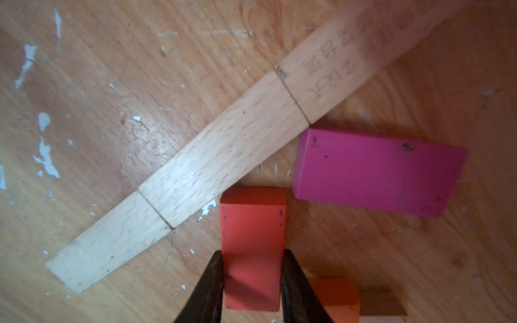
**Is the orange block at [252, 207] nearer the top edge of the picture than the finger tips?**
Yes.

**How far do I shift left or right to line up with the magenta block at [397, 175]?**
Maybe 57 mm right.

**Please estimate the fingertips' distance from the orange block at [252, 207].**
About 35 mm from the orange block at [252, 207].

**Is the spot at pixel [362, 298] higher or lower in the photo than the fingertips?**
The spot at pixel [362, 298] is lower in the photo.

